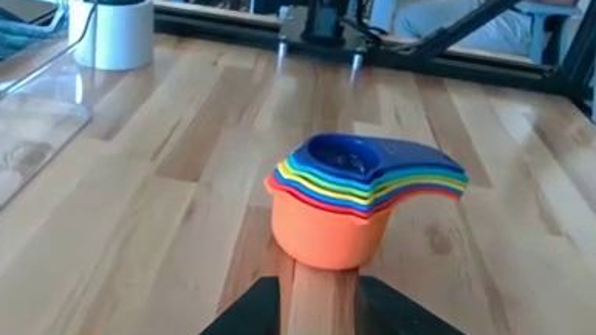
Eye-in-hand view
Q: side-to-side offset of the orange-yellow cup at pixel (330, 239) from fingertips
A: Around 23 mm right.
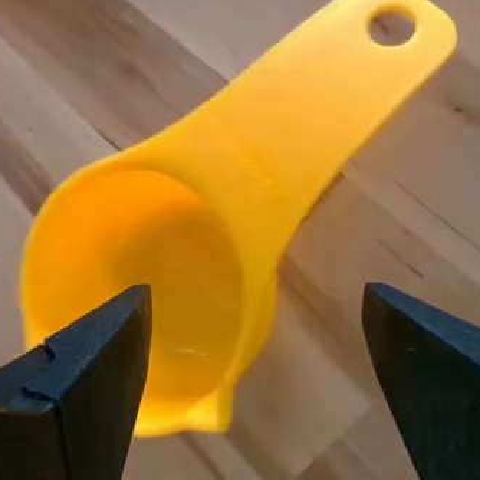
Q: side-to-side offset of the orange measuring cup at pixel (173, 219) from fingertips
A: Around 25 mm left.
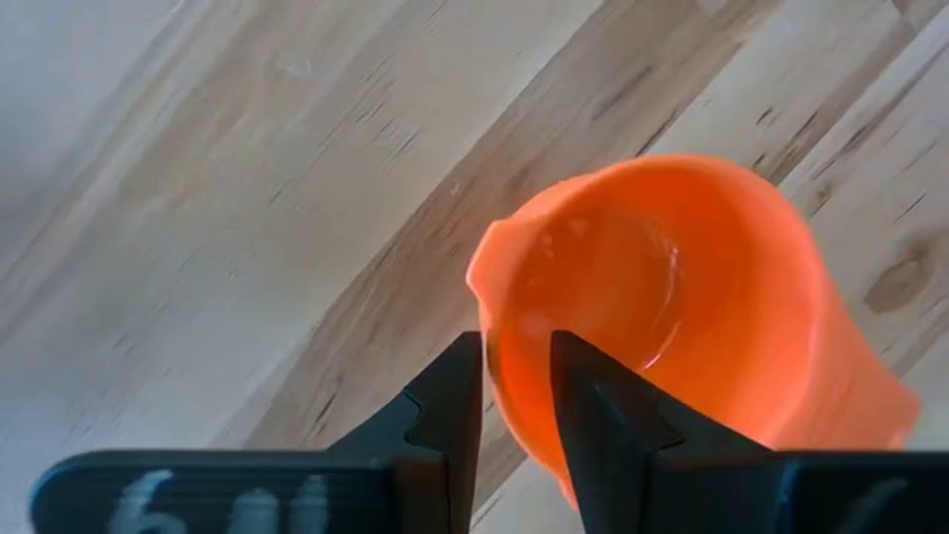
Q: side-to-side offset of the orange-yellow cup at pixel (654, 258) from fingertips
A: Around 48 mm right.
